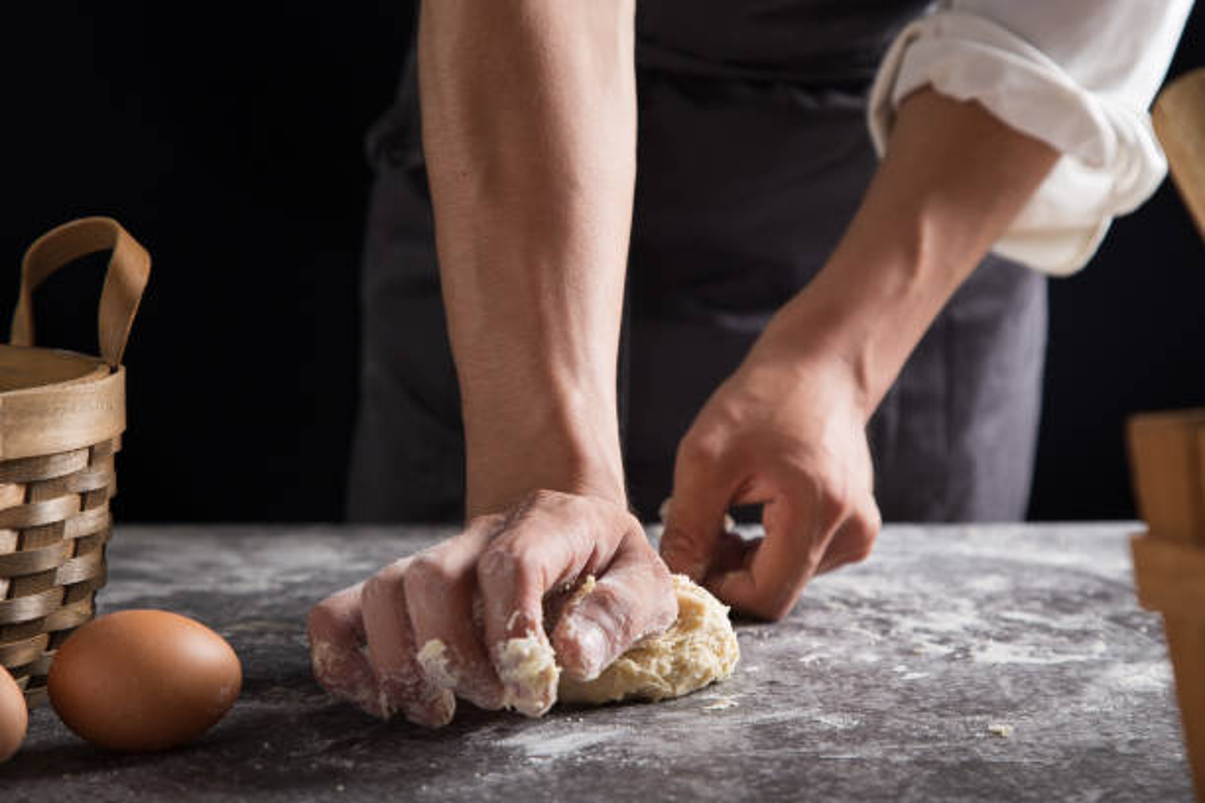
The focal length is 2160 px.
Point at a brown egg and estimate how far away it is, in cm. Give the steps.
Pixel: (142, 679)
Endpoints: (50, 685), (241, 674)
Span in pixels = √((241 - 50)² + (685 - 674)²) = 191 px
Actual span ≈ 5.7 cm
Depth = focal length · actual span / span in pixels = 2160 · 5.7 / 191 = 64.5 cm
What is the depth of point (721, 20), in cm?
99.0
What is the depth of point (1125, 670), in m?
0.73
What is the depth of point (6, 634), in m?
0.67
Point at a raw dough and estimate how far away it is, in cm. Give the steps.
Pixel: (666, 654)
Endpoints: (564, 701), (729, 622)
Span in pixels = √((729 - 564)² + (701 - 622)²) = 183 px
Actual span ≈ 6.0 cm
Depth = focal length · actual span / span in pixels = 2160 · 6.0 / 183 = 70.8 cm
